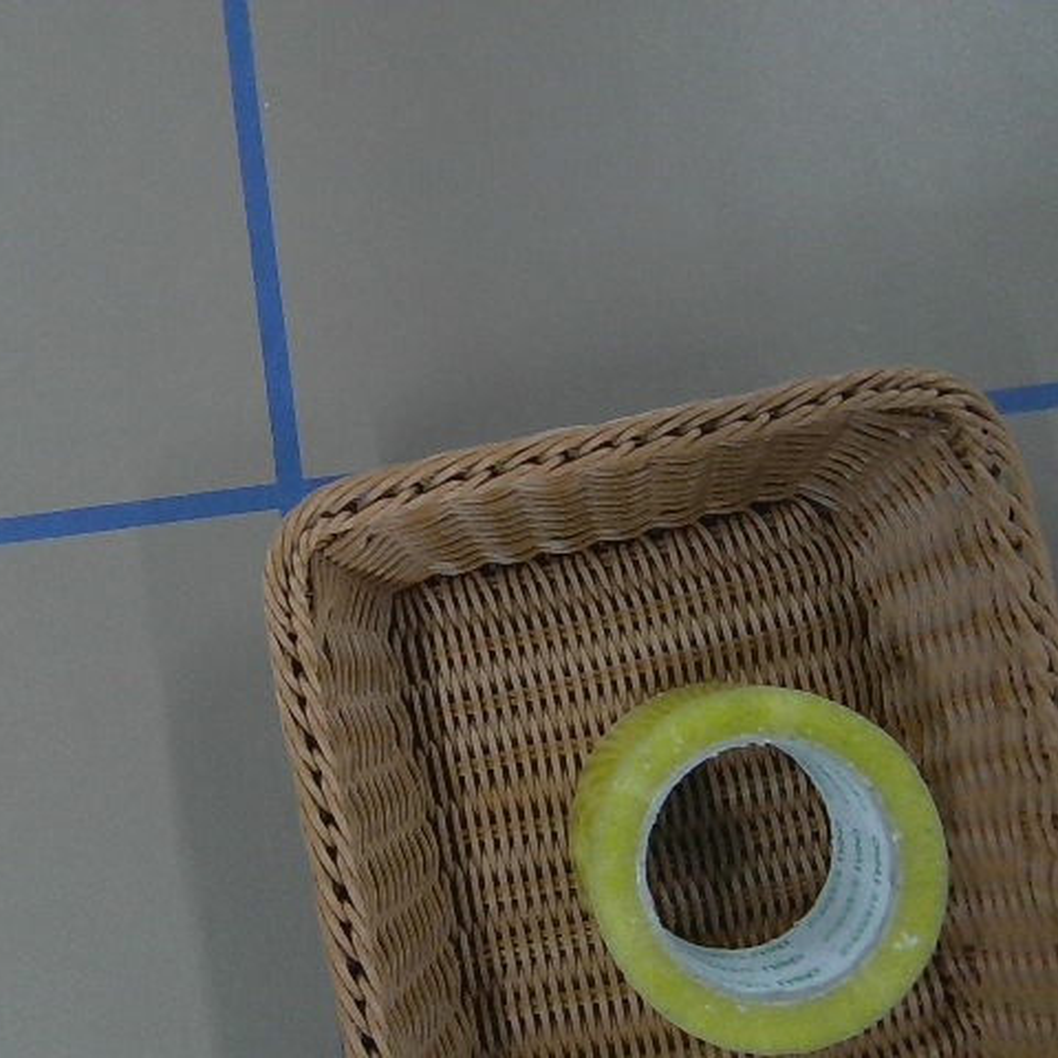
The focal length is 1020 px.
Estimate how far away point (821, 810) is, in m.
0.374
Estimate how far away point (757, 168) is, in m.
0.415
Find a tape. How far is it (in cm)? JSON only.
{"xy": [613, 849], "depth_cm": 32.2}
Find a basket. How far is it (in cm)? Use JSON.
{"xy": [600, 450], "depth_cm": 33.2}
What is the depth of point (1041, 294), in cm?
40.8
